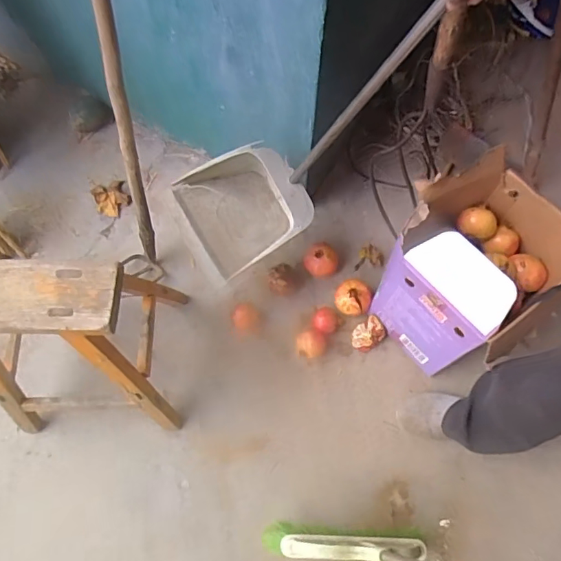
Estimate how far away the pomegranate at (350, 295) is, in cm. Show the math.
Opposite edges: (334, 297), (372, 297)
Real span ≈ 9.4 cm
Span in the image = 372 − 334 = 38 px
Focal length ≈ 490 px
Distance from the camera = focal length × real span ÷ span in the image = 490 × 9.4 ÷ 38 = 121.2 cm
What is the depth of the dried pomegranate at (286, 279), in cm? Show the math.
Opposite edges: (284, 263), (284, 295)
Real span ≈ 8.4 cm
Span in the image = 295 − 263 = 32 px
Distance from the camera = focal length × real span ÷ span in the image = 490 × 8.4 ÷ 32 = 128.6 cm
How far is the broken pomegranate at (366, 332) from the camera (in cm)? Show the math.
Opposite edges: (352, 347), (382, 322)
Real span ≈ 9.4 cm
Span in the image = √((382 − 352)² + (347 − 322)²) = 39 px
Distance from the camera = focal length × real span ÷ span in the image = 490 × 9.4 ÷ 39 = 118.1 cm
